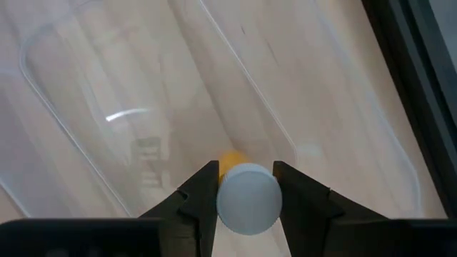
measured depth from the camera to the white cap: 86 mm.
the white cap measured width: 24 mm.
